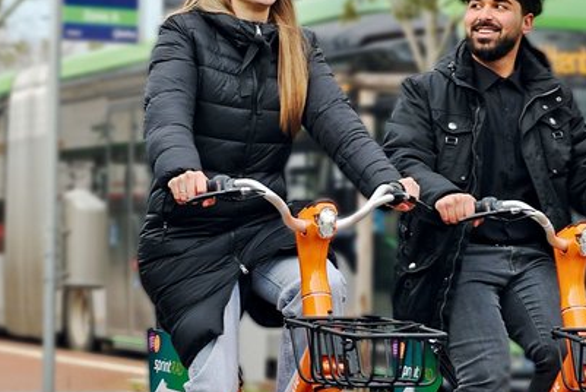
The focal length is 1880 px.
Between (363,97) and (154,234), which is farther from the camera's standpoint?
(363,97)

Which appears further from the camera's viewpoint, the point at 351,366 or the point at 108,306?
the point at 108,306

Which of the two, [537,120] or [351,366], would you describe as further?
[537,120]

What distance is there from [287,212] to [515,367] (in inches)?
340

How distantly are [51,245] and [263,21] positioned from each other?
5.59 m

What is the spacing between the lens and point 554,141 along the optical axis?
5272 millimetres

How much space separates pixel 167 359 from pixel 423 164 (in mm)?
909

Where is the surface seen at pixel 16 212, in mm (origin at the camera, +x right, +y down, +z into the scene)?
(-3051, 186, 20785)

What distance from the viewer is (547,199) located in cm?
527

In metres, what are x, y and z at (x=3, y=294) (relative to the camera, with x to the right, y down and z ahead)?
(-3.23, 1.10, 21.02)

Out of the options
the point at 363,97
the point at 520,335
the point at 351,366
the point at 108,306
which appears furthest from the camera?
the point at 108,306

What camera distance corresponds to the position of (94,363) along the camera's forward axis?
16.8 m

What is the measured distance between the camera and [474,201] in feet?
15.9

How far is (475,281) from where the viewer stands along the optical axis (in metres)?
5.23

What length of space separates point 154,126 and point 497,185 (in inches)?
41.1

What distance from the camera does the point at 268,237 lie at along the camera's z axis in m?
5.08

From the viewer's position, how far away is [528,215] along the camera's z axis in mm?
4940

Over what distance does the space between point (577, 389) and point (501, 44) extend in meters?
1.07

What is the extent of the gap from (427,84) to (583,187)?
54 cm

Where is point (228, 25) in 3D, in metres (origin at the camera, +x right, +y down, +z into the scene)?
(-0.17, -0.46, 5.06)

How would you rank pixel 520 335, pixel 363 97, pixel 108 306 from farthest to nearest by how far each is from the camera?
pixel 108 306
pixel 363 97
pixel 520 335

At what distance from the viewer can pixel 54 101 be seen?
10626 mm

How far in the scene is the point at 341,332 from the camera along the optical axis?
4306 millimetres
